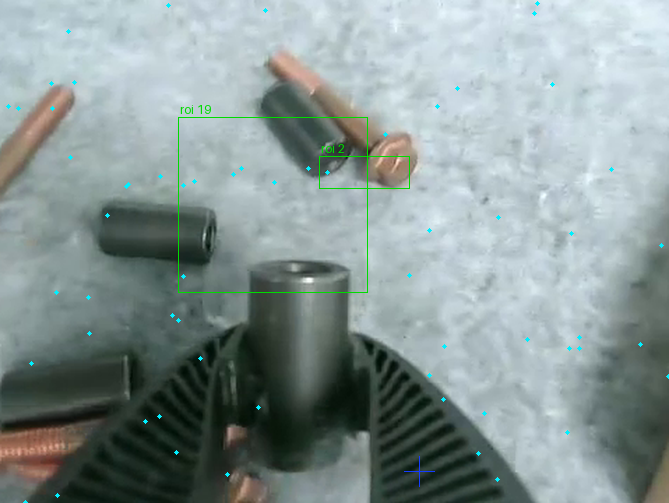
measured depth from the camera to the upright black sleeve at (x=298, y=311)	11cm.
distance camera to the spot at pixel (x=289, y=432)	12cm.
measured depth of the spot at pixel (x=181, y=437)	10cm.
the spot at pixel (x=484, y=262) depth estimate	21cm.
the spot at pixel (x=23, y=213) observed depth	21cm.
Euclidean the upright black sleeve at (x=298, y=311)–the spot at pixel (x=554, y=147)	15cm.
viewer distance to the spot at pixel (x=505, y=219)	21cm.
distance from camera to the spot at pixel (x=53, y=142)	22cm.
